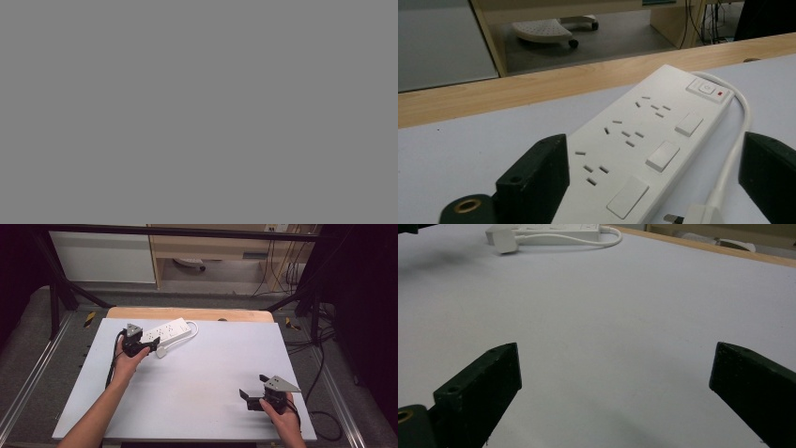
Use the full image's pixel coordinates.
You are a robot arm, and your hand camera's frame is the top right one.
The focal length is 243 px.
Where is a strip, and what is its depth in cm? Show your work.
Location: (638, 153)
Edges: (581, 128), (669, 190)
Size in pixels = √((669 - 581)² + (190 - 128)²) = 108 px
Actual size ≈ 8.6 cm
Depth = focal length × actual size / size in pixels = 243 × 8.6 / 108 = 19.3 cm
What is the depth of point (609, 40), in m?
1.774
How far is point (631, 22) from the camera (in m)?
2.020
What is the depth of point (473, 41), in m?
1.089
